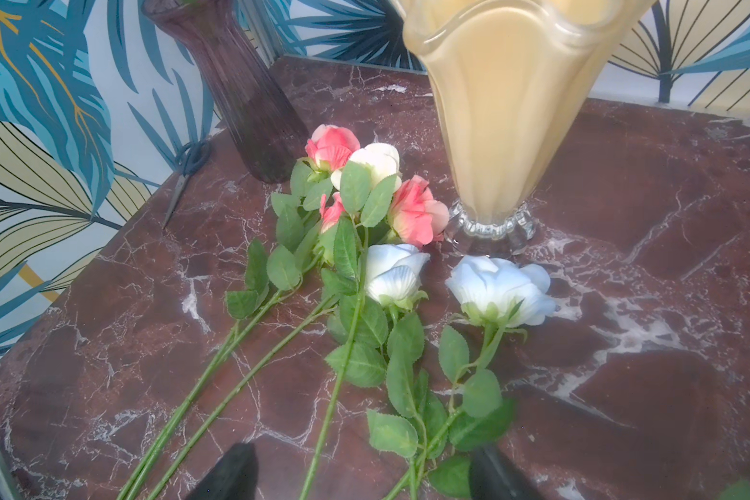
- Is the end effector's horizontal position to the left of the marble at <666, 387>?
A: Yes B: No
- A
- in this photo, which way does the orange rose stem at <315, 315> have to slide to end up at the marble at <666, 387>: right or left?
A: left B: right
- B
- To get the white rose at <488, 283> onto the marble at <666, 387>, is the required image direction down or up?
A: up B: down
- B
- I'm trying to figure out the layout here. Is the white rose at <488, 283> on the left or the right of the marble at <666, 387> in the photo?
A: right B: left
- B
